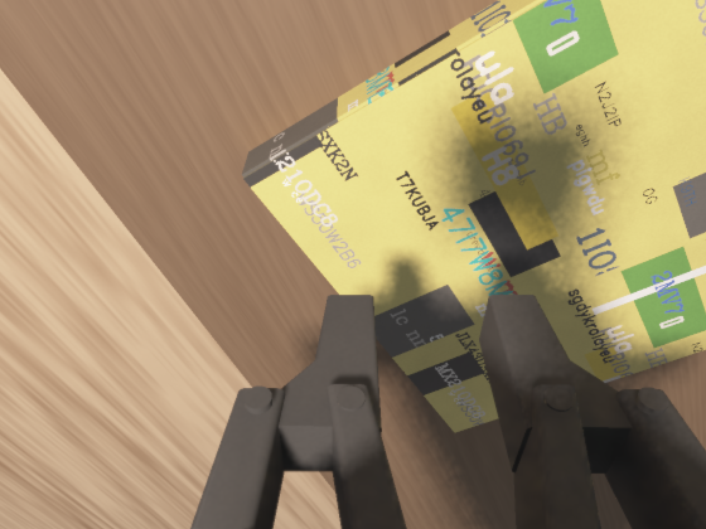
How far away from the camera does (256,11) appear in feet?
0.540

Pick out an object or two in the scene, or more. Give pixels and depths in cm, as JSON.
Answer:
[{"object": "book", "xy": [596, 168], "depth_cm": 17.8}]

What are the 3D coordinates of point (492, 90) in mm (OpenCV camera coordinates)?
(39, -49, 162)

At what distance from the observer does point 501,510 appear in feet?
1.102

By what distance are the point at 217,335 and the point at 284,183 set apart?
95 millimetres

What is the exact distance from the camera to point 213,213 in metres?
0.208

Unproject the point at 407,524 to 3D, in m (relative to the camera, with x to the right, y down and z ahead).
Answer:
(0.033, 0.157, 0.347)

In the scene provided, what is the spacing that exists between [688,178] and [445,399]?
0.125 m

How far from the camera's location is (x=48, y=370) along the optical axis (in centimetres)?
26.2

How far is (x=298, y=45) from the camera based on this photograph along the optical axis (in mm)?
171

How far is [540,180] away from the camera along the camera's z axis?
18.1 centimetres

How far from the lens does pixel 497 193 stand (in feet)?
0.602

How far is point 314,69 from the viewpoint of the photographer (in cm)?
17.5

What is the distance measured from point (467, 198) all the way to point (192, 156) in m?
0.093

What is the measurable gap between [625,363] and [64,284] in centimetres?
22.9
